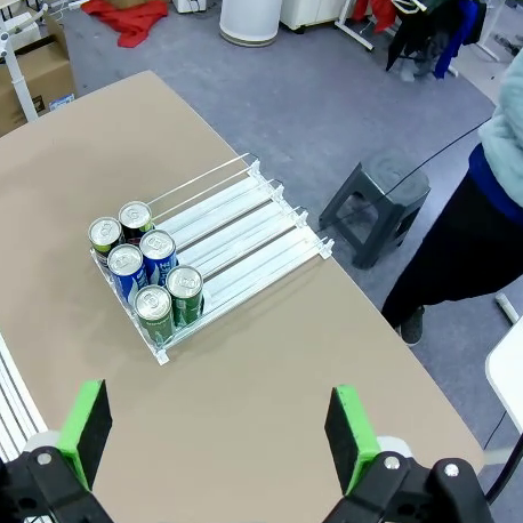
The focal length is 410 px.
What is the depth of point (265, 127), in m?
2.102
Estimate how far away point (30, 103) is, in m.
1.770
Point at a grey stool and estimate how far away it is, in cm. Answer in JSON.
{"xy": [378, 174], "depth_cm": 147.7}
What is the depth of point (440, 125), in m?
2.252
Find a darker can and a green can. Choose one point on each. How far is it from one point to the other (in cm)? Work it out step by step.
Darker can: at (135, 216), depth ≈ 63.6 cm
Green can: at (152, 303), depth ≈ 55.7 cm
Gap in the image plane ≈ 13.8 cm
Depth gap = 63.6 − 55.7 = 7.9 cm
Total distance = √(gap in the image plane² + depth gap²) = √(13.8² + 7.9²) = 15.9 cm
